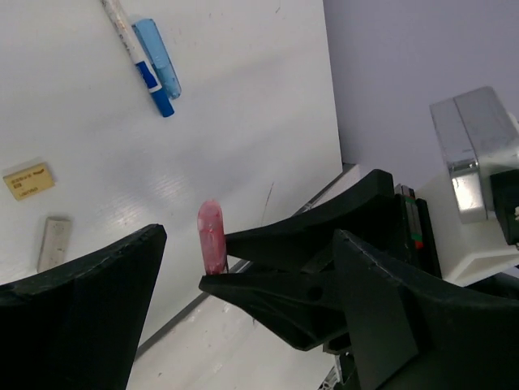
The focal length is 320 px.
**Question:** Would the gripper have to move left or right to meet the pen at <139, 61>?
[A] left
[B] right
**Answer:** [A] left

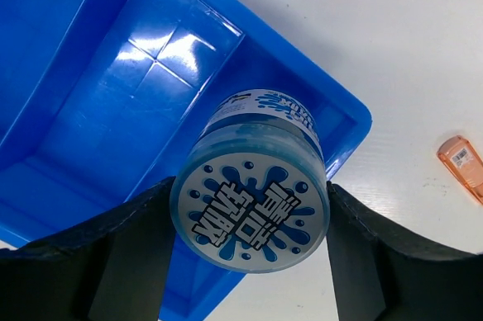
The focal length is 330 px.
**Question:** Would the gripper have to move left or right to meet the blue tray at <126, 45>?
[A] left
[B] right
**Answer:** [A] left

